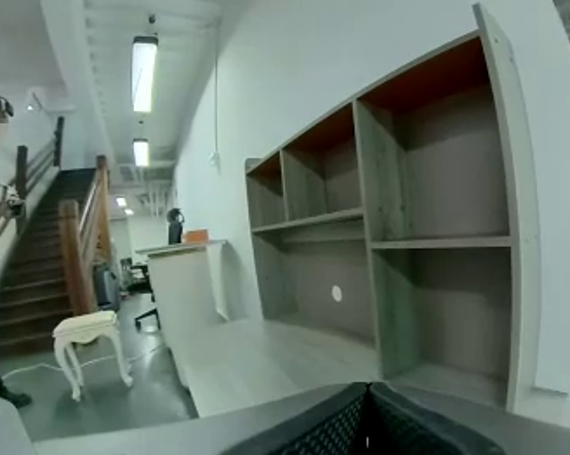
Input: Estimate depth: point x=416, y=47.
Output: 44.2 cm
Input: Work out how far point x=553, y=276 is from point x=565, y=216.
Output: 9.5 cm
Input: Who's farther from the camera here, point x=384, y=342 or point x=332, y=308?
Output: Point x=332, y=308
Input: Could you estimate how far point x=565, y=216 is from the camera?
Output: 22.9 cm
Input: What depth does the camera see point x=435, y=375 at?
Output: 39.0 cm
